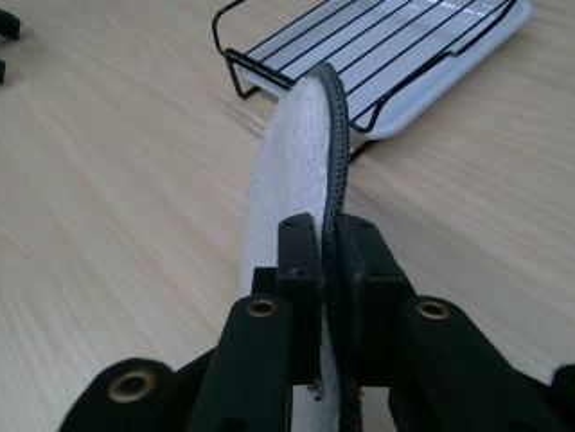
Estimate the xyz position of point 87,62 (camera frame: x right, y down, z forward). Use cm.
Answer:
(-18.6, -14.3, 35.9)

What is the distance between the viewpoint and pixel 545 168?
223 millimetres

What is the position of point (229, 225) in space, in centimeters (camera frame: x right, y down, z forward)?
(-3.4, 0.6, 23.0)

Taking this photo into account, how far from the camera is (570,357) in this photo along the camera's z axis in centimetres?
16.6

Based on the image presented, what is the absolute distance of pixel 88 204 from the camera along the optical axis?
25.6 cm

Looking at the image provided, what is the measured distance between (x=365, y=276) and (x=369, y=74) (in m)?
0.245

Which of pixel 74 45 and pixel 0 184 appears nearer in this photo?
pixel 0 184

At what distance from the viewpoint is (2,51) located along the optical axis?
1.310 feet

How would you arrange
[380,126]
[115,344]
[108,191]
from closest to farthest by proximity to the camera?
1. [115,344]
2. [380,126]
3. [108,191]

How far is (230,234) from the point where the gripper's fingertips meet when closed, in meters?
0.121

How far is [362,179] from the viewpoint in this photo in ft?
0.775

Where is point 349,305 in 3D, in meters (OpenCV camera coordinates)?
(0.012, 0.018, 0.079)

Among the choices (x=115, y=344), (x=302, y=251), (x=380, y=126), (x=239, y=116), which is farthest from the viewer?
(x=239, y=116)

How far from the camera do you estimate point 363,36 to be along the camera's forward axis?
0.313 m

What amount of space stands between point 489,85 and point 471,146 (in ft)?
0.201

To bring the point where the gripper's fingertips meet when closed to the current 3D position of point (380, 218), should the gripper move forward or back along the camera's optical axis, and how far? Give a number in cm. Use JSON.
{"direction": "forward", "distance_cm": 10.6}

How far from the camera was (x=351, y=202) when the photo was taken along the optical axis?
0.747 ft

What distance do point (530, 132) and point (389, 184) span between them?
96 millimetres

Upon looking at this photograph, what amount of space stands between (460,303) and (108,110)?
287 mm

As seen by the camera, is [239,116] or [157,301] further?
[239,116]

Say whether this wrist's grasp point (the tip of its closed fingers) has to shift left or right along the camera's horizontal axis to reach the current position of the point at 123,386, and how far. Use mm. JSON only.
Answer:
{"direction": "left", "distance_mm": 32}

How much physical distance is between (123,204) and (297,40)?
0.622ft

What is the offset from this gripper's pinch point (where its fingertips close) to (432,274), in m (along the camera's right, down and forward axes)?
(0.064, 0.023, 0.083)

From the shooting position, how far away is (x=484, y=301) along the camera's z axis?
0.185 m

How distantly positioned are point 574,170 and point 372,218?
0.384 feet

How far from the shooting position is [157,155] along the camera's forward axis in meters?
0.273

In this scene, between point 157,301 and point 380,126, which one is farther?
point 380,126
